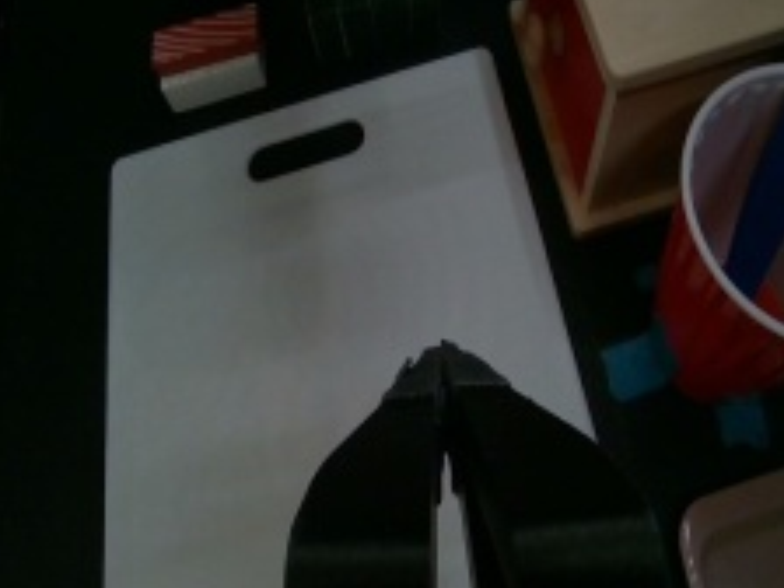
the small red-and-white block at pixel (215, 57) long side: 7.1 centimeters
the small red-and-white block at pixel (215, 57) depth value: 38.4 centimeters
